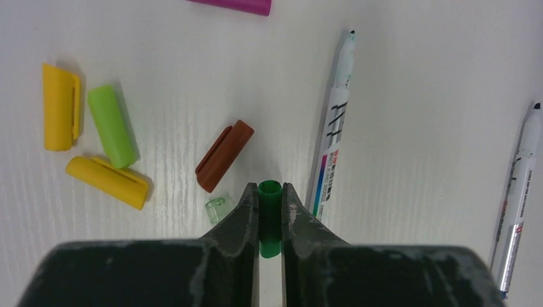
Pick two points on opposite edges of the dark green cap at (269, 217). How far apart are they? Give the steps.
Real size ≈ 3.7 cm
Opposite edges: (269, 180), (269, 258)
Size in the image = 258 − 180 = 78 px
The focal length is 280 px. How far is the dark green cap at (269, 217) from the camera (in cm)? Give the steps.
Depth = focal length × real size / size in the image = 280 × 3.7 / 78 = 13.3 cm
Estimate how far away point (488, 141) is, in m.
0.172
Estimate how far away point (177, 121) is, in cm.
14.9
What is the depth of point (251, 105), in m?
0.152
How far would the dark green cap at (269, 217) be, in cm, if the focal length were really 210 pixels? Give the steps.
Depth = focal length × real size / size in the image = 210 × 3.7 / 78 = 10.0 cm
